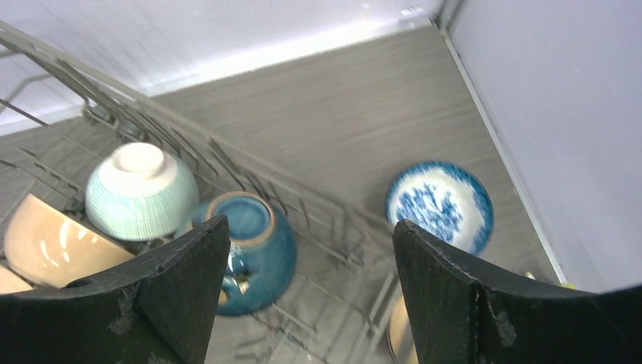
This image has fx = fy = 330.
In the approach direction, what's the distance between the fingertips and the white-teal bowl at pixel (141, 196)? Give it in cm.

11.0

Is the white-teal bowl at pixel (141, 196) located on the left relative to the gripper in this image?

Yep.

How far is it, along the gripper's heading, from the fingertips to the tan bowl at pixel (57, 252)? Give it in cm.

6.1

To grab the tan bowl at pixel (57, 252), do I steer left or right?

left

